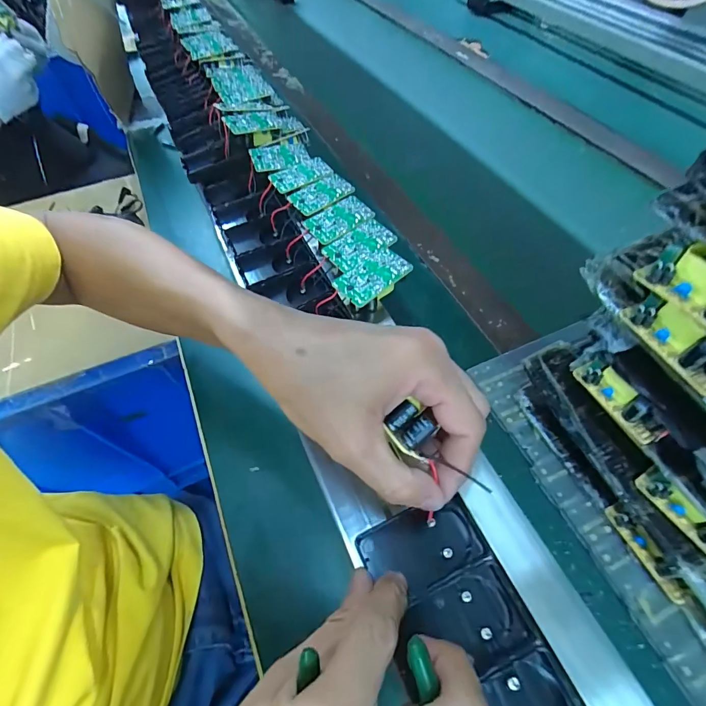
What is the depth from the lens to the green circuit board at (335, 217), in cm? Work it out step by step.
Edges: (311, 234), (366, 205)
True size across the line of sight ≈ 6.0 cm
Size in the image = √((366 − 311)² + (234 − 205)²) = 62 px
Focal length ≈ 380 px
Distance from the camera = focal length × true size ÷ size in the image = 380 × 6.0 ÷ 62 = 36.8 cm
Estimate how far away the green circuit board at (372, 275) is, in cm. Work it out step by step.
Edges: (345, 301), (396, 254)
True size across the line of sight ≈ 6.0 cm
Size in the image = √((396 − 345)² + (301 − 254)²) = 69 px
Distance from the camera = focal length × true size ÷ size in the image = 380 × 6.0 ÷ 69 = 33.0 cm
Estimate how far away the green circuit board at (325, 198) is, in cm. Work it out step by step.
Edges: (294, 207), (348, 182)
True size across the line of sight ≈ 6.2 cm
Size in the image = √((348 − 294)² + (207 − 182)²) = 60 px
Distance from the camera = focal length × true size ÷ size in the image = 380 × 6.2 ÷ 60 = 39.3 cm
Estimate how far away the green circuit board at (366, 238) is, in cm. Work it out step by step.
Edges: (329, 261), (388, 229)
True size across the line of sight ≈ 6.2 cm
Size in the image = √((388 − 329)² + (261 − 229)²) = 67 px
Distance from the camera = focal length × true size ÷ size in the image = 380 × 6.2 ÷ 67 = 35.2 cm
